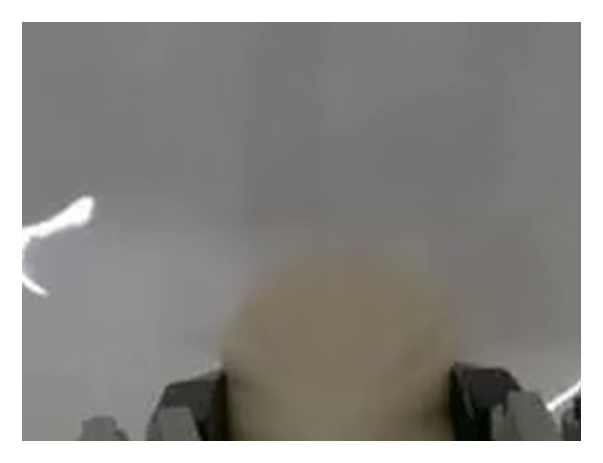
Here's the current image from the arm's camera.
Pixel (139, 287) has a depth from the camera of 9.5 inches.
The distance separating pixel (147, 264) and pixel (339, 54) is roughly 3.1 inches.
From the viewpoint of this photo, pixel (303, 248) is 9.7 inches away.
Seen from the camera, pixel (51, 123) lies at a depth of 9.0 inches.
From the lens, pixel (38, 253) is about 9.3 inches away.
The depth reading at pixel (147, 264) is 9.5 inches.
